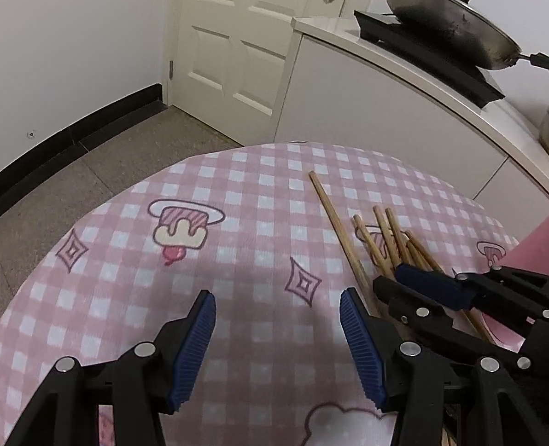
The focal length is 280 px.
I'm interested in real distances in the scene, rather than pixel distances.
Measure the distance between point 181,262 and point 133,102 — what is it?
152.7cm

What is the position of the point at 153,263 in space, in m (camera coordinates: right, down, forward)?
(-0.075, 0.025, 0.164)

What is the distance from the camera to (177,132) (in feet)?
4.384

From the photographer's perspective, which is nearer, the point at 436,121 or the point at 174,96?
the point at 436,121

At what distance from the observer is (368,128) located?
1.414 ft

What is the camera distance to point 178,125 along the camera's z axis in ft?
4.518

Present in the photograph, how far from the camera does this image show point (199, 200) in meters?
0.201

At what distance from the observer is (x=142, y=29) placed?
3.492 feet

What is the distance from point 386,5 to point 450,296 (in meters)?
0.908

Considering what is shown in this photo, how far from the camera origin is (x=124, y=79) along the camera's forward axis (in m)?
1.189

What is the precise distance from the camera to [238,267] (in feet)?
0.572

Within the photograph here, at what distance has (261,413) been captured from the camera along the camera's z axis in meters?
0.124

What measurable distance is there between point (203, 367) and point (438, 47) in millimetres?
589

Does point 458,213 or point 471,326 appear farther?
point 458,213

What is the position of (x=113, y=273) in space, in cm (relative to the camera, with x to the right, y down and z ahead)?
(-9.9, 3.1, 15.3)

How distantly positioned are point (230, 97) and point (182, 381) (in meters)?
1.315

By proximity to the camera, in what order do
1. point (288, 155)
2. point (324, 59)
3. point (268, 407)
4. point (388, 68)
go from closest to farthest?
point (268, 407), point (288, 155), point (388, 68), point (324, 59)

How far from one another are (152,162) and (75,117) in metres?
0.512

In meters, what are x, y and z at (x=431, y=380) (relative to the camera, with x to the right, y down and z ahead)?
(0.042, 0.042, 0.059)

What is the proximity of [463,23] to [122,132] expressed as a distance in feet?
4.804

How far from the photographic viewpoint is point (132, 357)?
70mm

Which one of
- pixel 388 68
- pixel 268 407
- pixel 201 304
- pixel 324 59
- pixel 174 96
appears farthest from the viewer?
pixel 174 96

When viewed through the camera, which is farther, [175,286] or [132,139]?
[132,139]
